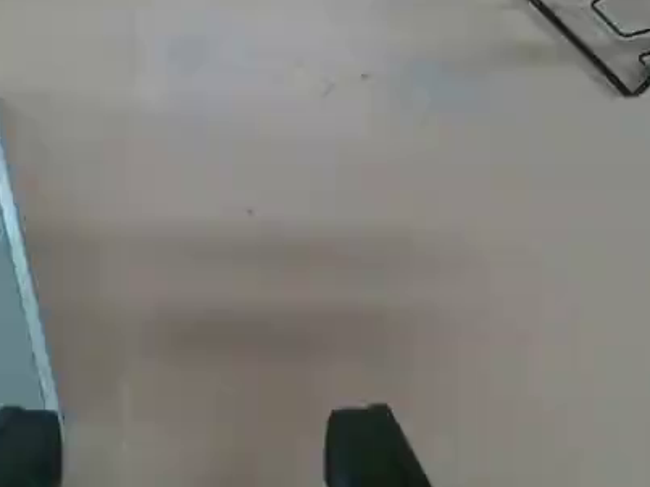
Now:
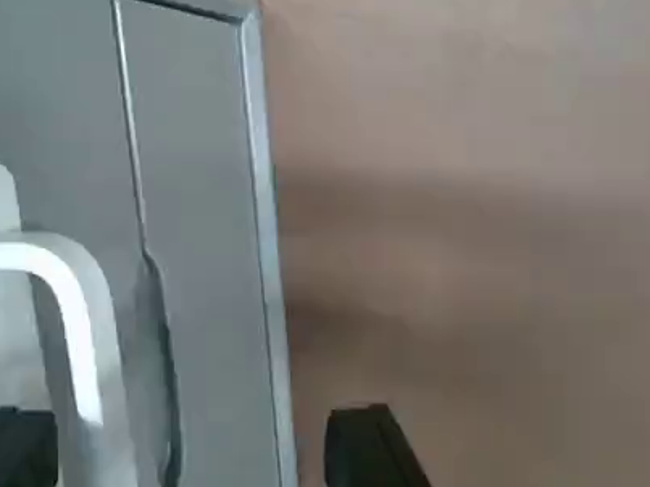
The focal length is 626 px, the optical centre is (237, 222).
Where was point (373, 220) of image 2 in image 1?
[86, 226]
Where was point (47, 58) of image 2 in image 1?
out of view
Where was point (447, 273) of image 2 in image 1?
[137, 254]
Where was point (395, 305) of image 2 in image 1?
[109, 280]
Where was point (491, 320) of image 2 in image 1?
[168, 280]
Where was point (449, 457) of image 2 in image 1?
[158, 376]
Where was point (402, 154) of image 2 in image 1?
[98, 182]
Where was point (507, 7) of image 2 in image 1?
[146, 89]
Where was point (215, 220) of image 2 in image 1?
out of view
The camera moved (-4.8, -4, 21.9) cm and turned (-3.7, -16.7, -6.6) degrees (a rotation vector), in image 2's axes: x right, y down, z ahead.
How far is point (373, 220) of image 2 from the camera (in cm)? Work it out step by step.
In image 1: (86, 226)
Lens distortion: small
Corrected for the turn = (86, 226) rotated by (3.7, 16.7, 6.6) degrees = (274, 179)
Shift in x = 274 − 373 = -99 px
Pixels from centre = 274 − 237 = 37 px
Depth = (focal length × move right − pixels from centre × move ahead) / shift = (626 × (-4.8) − 37 × 21.9) / (-99) = (-3004.8 − 810.3) / (-99) = -3815.1 / (-99) = 38.5 cm
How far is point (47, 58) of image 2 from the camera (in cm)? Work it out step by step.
In image 1: out of view, so can't triangulate
Depth by eye ≈ 19.1 cm
